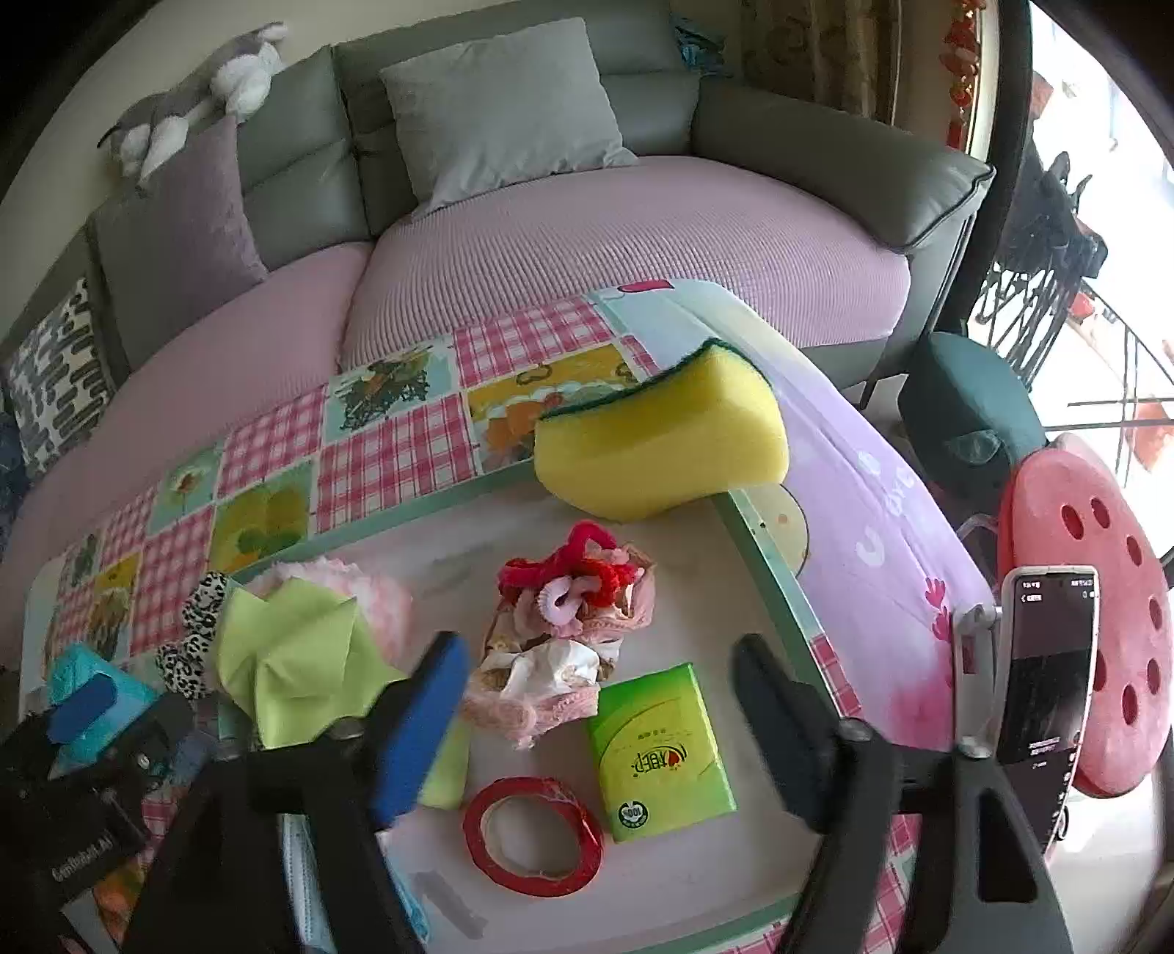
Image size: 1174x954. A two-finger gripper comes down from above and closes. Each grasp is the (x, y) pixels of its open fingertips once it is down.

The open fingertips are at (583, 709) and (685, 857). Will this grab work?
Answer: No

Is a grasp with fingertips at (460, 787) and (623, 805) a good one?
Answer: No

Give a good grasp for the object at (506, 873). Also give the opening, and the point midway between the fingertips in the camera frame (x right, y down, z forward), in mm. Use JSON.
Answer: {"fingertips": [[492, 760], [585, 909]], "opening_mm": 80, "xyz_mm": [-24, 133, 154]}

